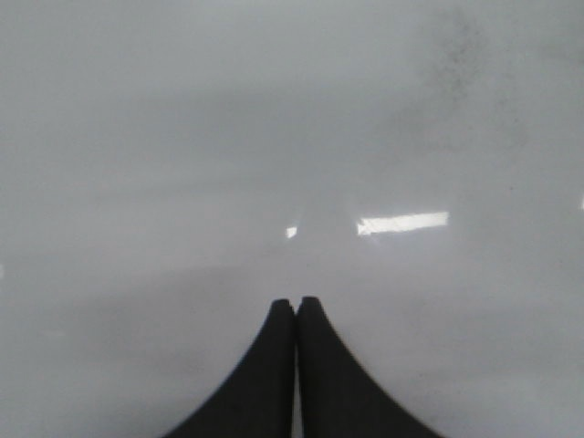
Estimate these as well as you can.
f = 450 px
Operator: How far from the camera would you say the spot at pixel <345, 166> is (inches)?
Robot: 6.3 inches.
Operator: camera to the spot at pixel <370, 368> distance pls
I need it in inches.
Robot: 6.6 inches.
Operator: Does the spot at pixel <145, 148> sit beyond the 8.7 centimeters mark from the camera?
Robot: Yes.
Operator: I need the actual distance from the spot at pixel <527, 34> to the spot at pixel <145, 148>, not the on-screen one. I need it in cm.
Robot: 14.0 centimeters.
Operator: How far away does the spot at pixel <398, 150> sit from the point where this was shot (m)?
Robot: 0.159 meters.
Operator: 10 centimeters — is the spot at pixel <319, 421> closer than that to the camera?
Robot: Yes.
